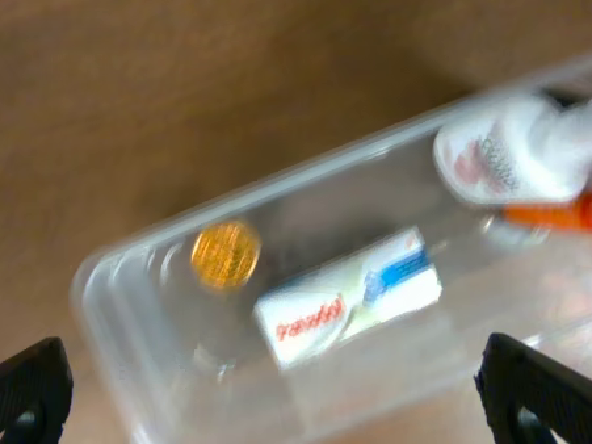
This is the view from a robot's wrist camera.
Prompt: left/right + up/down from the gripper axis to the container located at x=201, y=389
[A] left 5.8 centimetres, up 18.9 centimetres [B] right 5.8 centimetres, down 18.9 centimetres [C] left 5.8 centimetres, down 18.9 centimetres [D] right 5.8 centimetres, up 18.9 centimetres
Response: C

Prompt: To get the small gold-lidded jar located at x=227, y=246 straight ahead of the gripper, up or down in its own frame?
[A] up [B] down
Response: B

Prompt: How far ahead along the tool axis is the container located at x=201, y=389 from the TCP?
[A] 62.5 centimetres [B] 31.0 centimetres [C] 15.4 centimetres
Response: C

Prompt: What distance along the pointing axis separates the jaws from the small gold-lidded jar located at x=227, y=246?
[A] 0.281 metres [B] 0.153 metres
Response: B

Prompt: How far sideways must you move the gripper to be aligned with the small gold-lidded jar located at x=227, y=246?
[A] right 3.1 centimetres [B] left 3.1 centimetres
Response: B

